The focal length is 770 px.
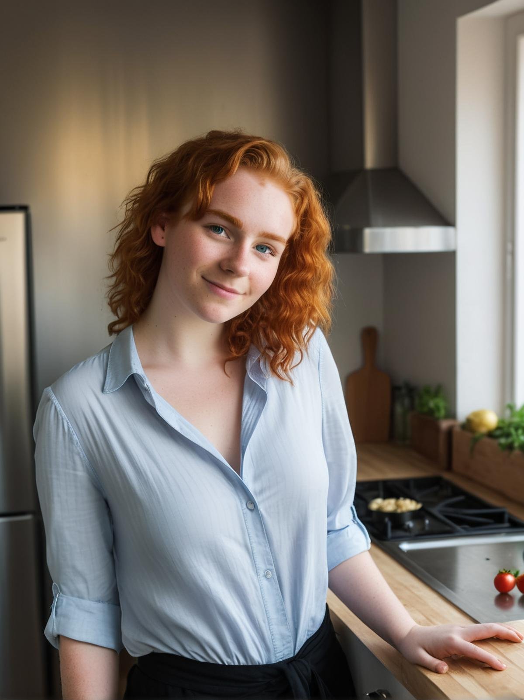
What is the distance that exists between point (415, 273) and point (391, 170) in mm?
354

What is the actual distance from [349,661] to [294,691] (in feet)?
1.05

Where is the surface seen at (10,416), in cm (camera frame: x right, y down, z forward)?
(-76, 20, 232)

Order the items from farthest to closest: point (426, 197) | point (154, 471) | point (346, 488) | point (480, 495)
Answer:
point (426, 197) > point (480, 495) > point (346, 488) > point (154, 471)

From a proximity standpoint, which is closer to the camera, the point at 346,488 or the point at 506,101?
the point at 346,488

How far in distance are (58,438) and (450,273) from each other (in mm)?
1624

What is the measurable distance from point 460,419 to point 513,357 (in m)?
0.25

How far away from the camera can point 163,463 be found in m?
1.06

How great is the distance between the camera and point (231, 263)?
3.37 feet

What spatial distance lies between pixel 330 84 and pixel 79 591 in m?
2.21

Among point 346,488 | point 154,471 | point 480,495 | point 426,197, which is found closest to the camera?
point 154,471

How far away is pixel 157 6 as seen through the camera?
8.68ft

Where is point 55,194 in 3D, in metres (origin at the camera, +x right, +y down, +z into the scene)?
(-0.71, -0.53, 2.65)

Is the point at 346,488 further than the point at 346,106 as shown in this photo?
No

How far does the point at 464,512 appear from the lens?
75.7 inches

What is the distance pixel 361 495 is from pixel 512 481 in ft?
1.31

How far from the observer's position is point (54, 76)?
2.58m

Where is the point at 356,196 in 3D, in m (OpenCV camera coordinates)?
(0.29, -0.47, 2.37)

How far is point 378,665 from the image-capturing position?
1.27 metres

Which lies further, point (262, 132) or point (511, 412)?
point (262, 132)

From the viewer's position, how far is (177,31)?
8.76 ft

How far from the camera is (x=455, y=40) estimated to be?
2.25 m

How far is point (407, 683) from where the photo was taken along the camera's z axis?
118 cm
